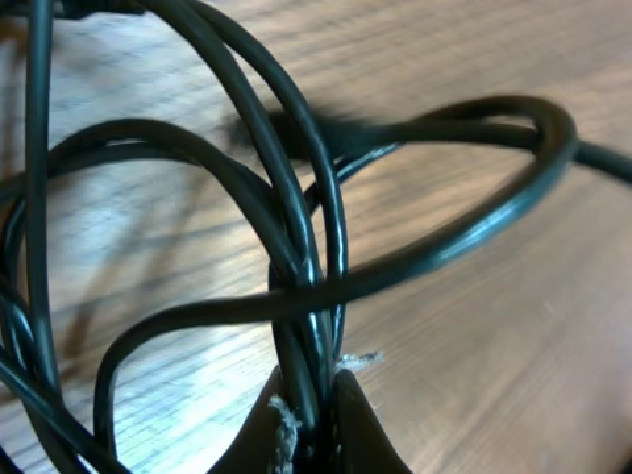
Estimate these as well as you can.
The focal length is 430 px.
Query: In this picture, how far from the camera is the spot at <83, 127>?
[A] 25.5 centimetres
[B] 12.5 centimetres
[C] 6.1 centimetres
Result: B
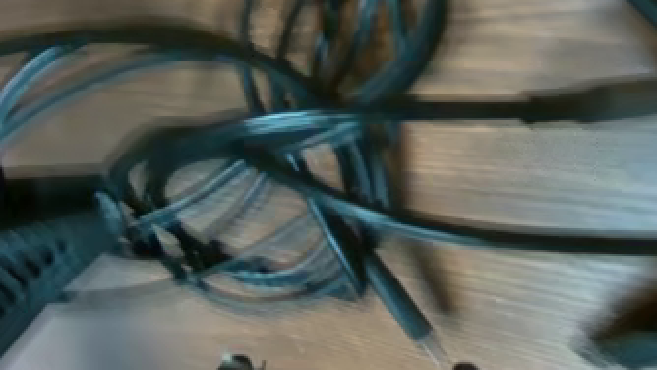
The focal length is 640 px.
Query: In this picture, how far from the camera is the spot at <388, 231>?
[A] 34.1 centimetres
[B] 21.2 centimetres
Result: B
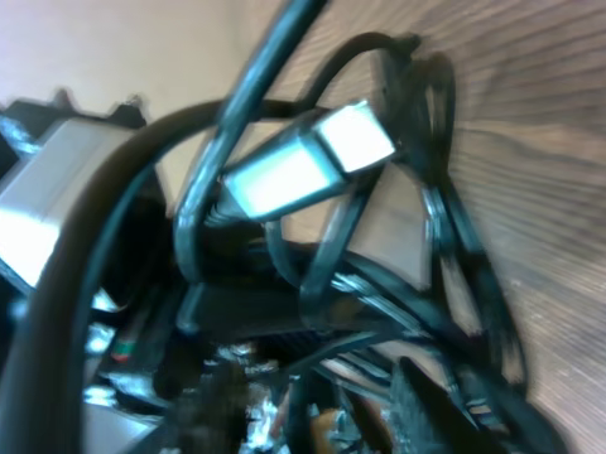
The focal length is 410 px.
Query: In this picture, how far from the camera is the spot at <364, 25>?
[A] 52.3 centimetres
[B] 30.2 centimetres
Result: B
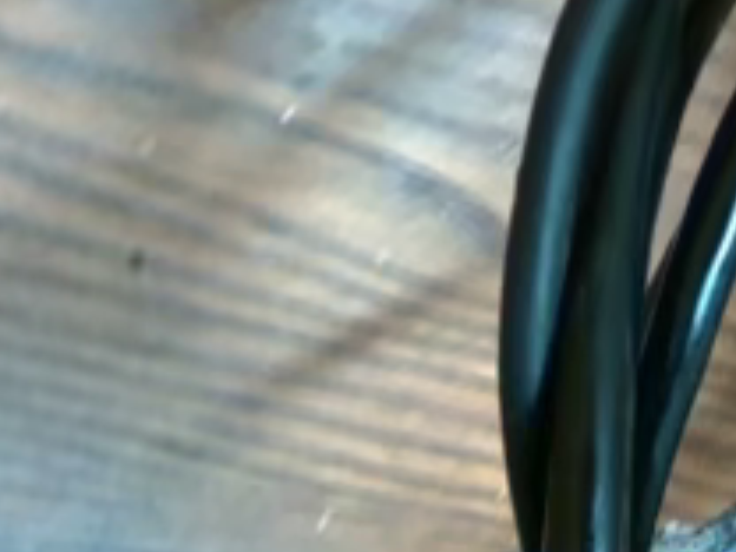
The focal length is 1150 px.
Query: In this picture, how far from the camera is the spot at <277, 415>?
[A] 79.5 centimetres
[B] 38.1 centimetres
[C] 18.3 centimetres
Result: C
